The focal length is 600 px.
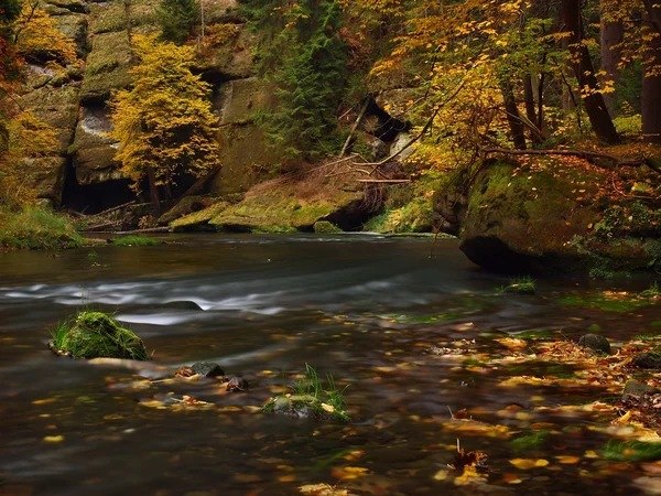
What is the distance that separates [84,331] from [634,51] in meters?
14.5

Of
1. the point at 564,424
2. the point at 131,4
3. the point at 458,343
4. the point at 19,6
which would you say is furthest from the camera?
the point at 131,4

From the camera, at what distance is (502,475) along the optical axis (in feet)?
9.71

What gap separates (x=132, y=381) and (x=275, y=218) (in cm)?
2306

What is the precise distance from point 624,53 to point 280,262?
11.2m

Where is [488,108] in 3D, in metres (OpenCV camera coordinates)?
(2.31, -2.03, 8.77)

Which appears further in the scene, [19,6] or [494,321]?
[19,6]

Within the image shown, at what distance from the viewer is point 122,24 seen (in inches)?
1516

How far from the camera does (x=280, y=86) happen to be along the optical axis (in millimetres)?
31531

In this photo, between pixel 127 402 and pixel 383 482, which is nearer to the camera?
pixel 383 482

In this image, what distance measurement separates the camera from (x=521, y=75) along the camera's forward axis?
36.6 feet

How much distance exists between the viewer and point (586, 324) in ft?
22.3

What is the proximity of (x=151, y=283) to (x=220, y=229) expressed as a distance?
59.2 feet

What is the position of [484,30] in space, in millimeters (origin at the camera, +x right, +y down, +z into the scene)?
(2724, -3857, 10656)

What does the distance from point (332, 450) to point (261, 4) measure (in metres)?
30.8

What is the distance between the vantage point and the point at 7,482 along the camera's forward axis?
2.90 m

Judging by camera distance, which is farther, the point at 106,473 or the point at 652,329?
the point at 652,329

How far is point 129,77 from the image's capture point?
34500 mm

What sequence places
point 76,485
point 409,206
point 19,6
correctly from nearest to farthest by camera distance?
point 76,485 → point 19,6 → point 409,206

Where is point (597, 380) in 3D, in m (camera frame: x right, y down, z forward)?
(2.00, 1.00, 4.51)

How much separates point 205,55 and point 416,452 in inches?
1335

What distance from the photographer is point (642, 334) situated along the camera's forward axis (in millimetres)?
6121

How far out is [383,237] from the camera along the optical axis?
22.3m
